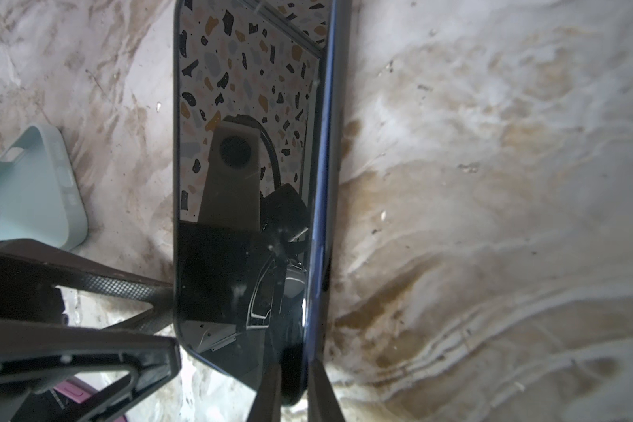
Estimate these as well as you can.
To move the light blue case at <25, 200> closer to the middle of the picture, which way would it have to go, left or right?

right

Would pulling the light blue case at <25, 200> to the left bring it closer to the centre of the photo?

no

